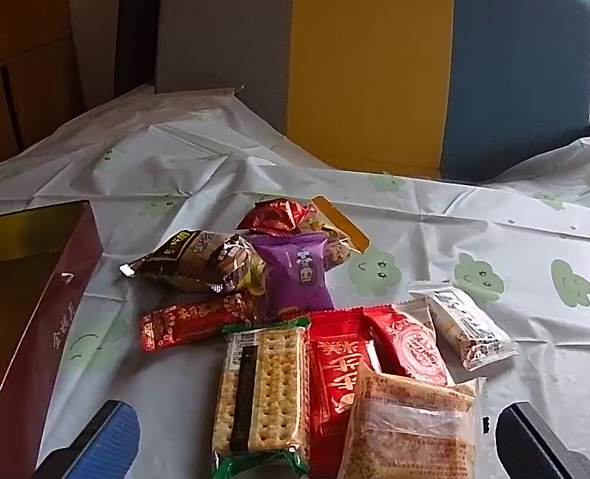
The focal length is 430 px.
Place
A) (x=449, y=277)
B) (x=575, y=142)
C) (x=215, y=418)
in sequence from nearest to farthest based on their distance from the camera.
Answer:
(x=215, y=418) → (x=449, y=277) → (x=575, y=142)

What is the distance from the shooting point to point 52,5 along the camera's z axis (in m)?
1.15

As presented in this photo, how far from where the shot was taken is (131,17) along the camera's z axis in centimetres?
106.6

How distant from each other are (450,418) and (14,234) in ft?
1.35

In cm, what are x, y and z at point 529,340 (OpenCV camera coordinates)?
(17.5, 7.3, 28.1)

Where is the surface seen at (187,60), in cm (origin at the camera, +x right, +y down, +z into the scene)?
(-27.8, -46.6, 101.7)

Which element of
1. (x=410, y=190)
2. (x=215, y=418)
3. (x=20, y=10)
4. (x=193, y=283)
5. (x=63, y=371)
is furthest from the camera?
(x=20, y=10)

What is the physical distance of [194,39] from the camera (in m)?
1.00

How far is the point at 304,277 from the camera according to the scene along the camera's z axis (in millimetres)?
285

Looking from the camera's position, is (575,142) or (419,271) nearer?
(419,271)

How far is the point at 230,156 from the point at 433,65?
0.59 metres

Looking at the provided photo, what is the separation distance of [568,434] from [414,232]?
237 mm

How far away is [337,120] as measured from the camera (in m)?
0.98

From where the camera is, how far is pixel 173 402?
238 mm

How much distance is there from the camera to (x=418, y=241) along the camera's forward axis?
388 millimetres

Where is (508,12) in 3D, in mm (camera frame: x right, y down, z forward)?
(481, -539, 803)

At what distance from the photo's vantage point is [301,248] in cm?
29.3

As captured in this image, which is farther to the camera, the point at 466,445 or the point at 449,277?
the point at 449,277

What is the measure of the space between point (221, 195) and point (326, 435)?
303 millimetres

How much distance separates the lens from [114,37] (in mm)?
1301

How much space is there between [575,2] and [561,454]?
1107 mm

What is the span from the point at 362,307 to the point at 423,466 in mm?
149

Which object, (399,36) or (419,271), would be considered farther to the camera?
(399,36)
